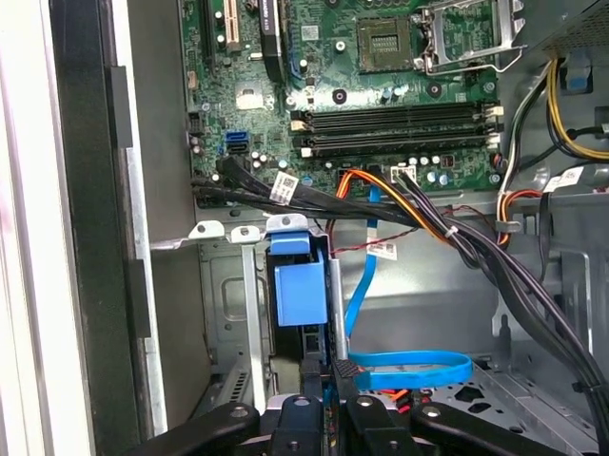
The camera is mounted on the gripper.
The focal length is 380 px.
As the crow flies, the disk at (297, 289) to the spot at pixel (531, 227) is 19 cm.
Seen from the camera, the disk at (297, 289) lies at a depth of 16 cm.
From where the picture was taken, the spot at pixel (247, 345) is about 32 cm away.
